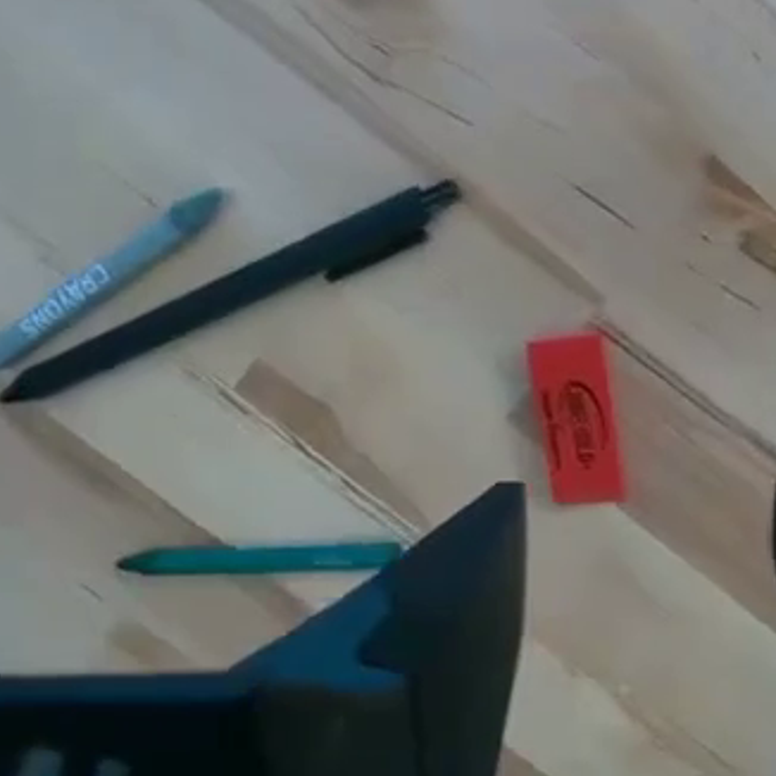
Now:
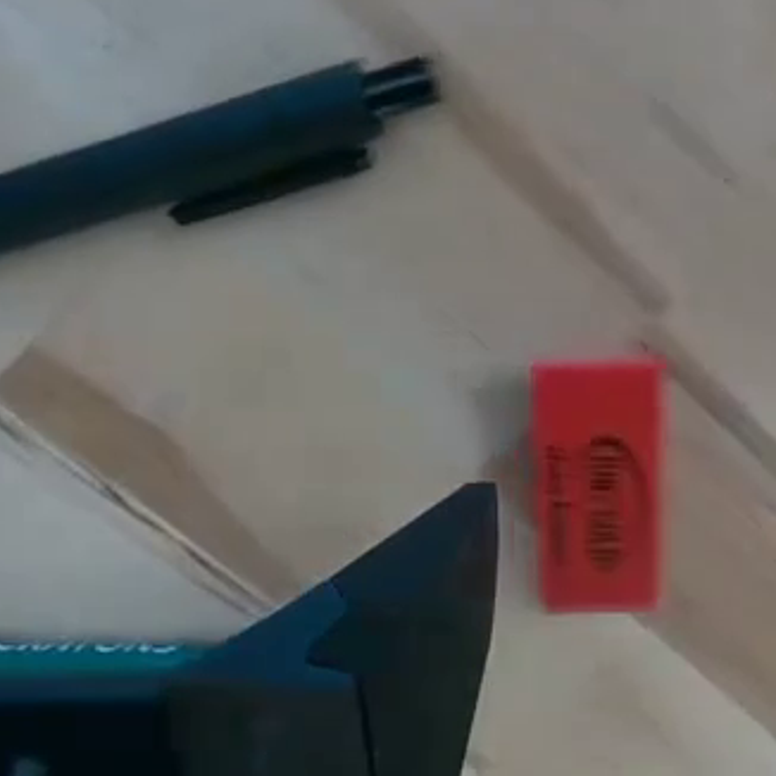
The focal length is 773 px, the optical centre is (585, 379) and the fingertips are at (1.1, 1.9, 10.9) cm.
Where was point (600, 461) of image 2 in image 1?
[574, 396]
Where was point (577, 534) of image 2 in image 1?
[567, 446]
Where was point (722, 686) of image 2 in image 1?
[683, 557]
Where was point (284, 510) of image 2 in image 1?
[399, 453]
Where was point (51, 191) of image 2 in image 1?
[267, 271]
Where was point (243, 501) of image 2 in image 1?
[374, 446]
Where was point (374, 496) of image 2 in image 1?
[448, 439]
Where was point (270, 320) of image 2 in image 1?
[381, 331]
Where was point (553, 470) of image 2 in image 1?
[546, 404]
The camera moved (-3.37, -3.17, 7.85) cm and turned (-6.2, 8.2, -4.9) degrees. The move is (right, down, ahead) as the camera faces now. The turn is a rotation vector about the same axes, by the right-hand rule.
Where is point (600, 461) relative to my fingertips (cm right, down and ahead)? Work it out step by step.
Match in image 1: (574, 396)
Lens distortion: small
Without the rotation = (574, 396) rotated by (6.2, -8.2, 4.9) degrees = (464, 306)
Disparity in y = 306 - 461 = -155 px
Pixels from centre = 306 - 379 = -73 px
Depth = (focal length * move down - pixels from centre * move ahead) / disparity = (773 * (-3.17) - (-73) * 7.85) / (-155) = (-2450.41 - (-573.05)) / (-155) = -1877.36 / (-155) = 12.1 cm
Right of the camera = (x - centre x) * depth / focal length = (600 - 585) * 12.1 / 773 = 0.2 cm
Down from the camera = (y - centre y) * depth / focal length = (461 - 379) * 12.1 / 773 = 1.3 cm
Offset = (right, down, depth) - fingertips = (0.2, 1.3, 12.1) - (1.1, 1.9, 10.9) = (-0.9, -0.6, 1.2) cm
Between the fingers? maybe
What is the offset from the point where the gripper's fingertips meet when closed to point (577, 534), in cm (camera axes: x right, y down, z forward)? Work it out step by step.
Match in image 1: (567, 446)
Lens distortion: small
Without the rotation = (567, 446) rotated by (6.2, -8.2, 4.9) degrees = (453, 356)
Disparity in y = 356 - 534 = -178 px
Pixels from centre = 356 - 379 = -23 px
Depth = (focal length * move down - pixels from centre * move ahead) / disparity = (773 * (-3.17) - (-23) * 7.85) / (-178) = (-2450.41 - (-180.55)) / (-178) = -2269.86 / (-178) = 12.8 cm
Right of the camera = (x - centre x) * depth / focal length = (577 - 585) * 12.8 / 773 = -0.1 cm
Down from the camera = (y - centre y) * depth / focal length = (534 - 379) * 12.8 / 773 = 2.6 cm
Offset = (right, down, depth) - fingertips = (-0.1, 2.6, 12.8) - (1.1, 1.9, 10.9) = (-1.2, 0.7, 1.9) cm
Between the fingers? no
